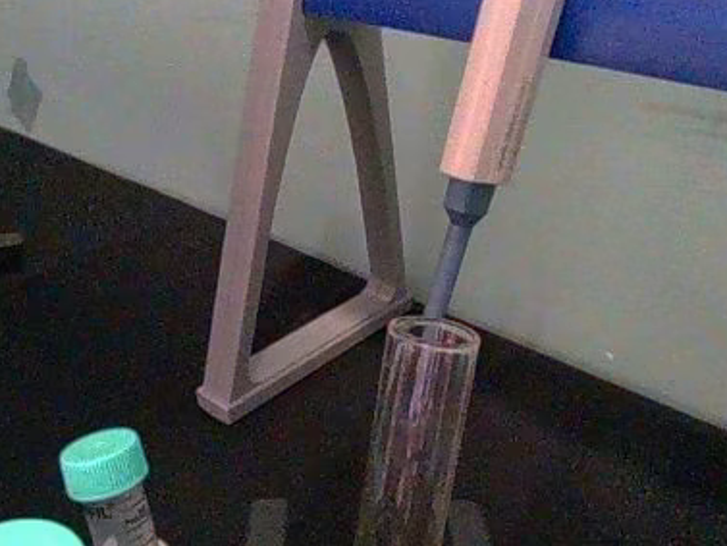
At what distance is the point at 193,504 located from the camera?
0.35 meters

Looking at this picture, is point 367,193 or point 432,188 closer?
point 367,193

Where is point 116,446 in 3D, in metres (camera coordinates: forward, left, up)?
(0.197, 0.065, -0.046)

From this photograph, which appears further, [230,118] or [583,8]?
[230,118]

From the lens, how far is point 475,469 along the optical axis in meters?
0.38

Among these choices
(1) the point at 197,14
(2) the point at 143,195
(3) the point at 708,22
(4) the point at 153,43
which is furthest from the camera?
(2) the point at 143,195

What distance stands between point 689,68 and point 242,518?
0.26 meters

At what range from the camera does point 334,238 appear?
558 mm

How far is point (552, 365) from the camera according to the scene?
17.95 inches

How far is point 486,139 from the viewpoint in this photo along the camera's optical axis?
0.26 meters

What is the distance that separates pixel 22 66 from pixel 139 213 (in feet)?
0.83

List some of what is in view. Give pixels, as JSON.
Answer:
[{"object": "clear tube", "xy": [405, 492]}]

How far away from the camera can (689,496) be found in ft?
1.20

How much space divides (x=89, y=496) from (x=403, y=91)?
344 millimetres

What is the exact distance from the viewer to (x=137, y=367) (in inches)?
17.25

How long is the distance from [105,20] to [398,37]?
306 mm

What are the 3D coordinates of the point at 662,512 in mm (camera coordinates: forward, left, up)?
(356, -139, -112)

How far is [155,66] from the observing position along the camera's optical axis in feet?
2.03
